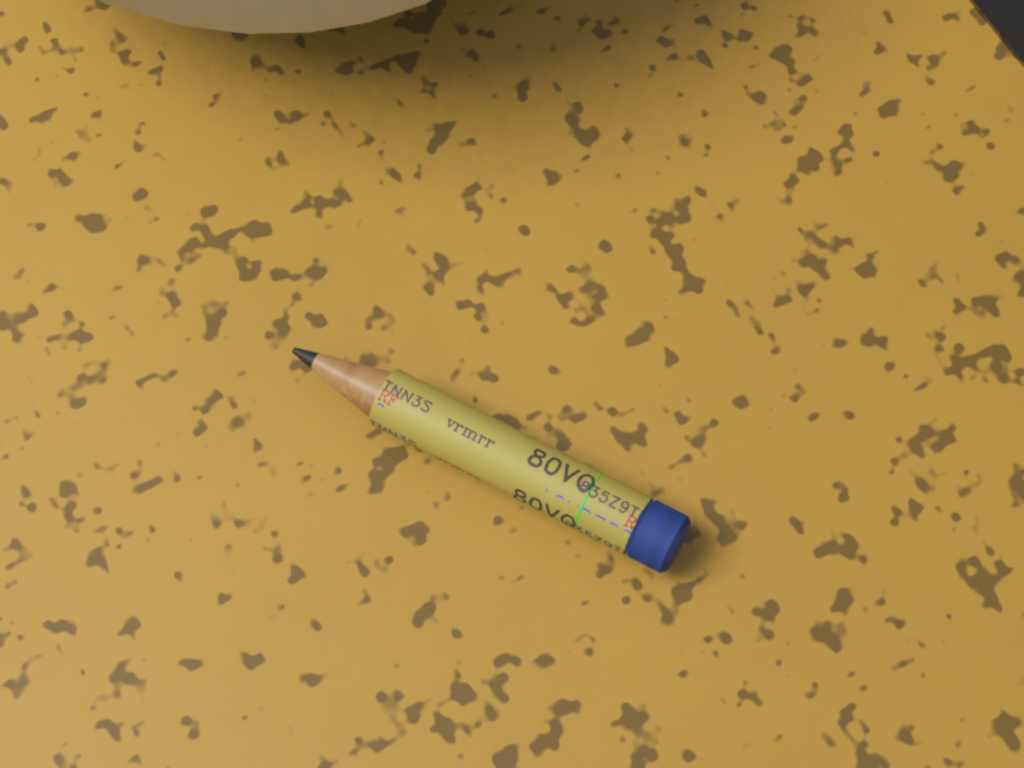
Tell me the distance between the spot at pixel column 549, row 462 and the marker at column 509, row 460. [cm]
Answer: 0.9 centimetres
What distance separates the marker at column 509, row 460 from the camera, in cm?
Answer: 46.4 centimetres
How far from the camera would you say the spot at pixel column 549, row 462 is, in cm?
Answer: 46.3 centimetres
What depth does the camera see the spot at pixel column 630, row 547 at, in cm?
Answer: 45.9 centimetres
